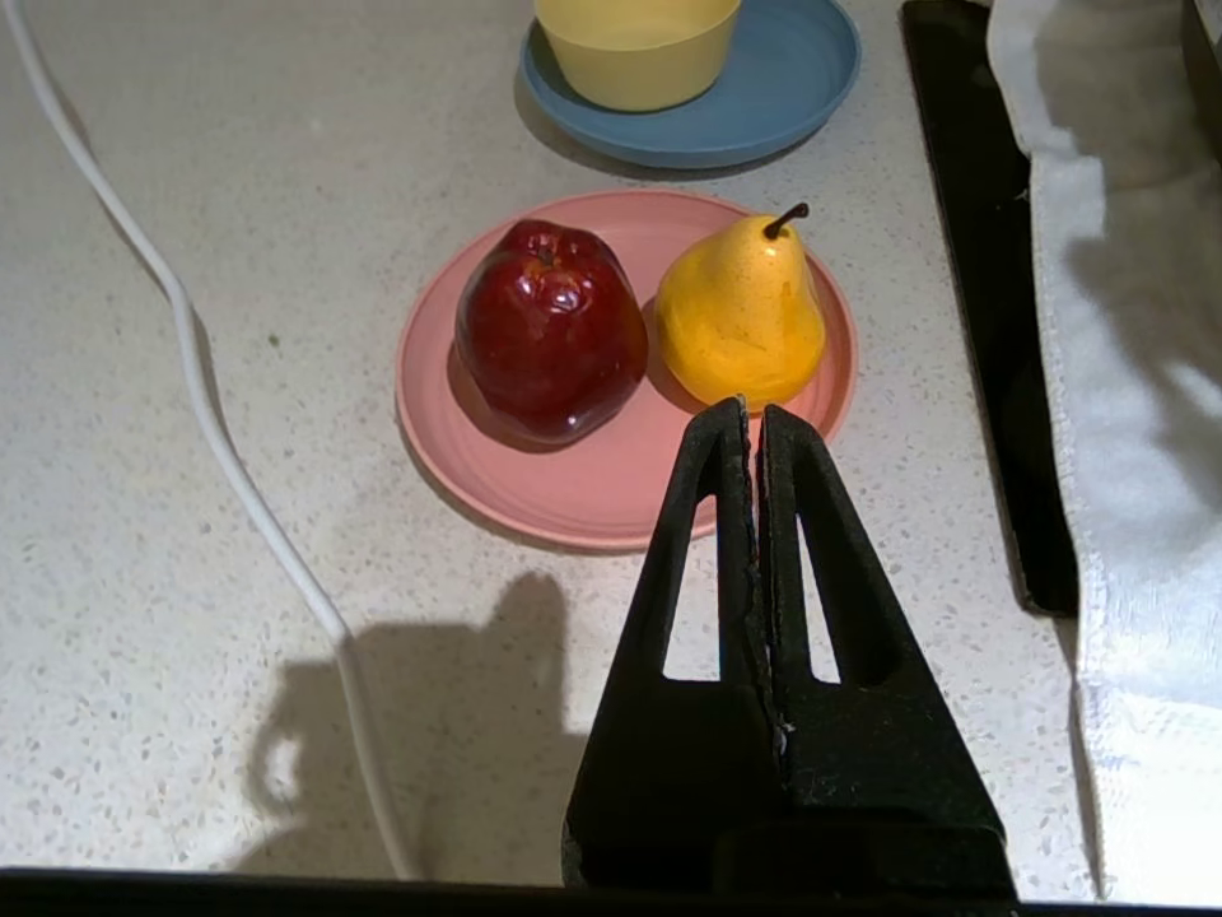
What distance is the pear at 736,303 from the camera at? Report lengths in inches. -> 12.5 in
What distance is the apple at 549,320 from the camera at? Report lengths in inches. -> 11.9 in
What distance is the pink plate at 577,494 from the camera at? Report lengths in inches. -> 13.9 in
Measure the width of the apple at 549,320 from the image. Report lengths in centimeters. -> 7.0 cm
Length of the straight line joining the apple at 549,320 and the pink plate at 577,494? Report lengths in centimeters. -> 8.3 cm
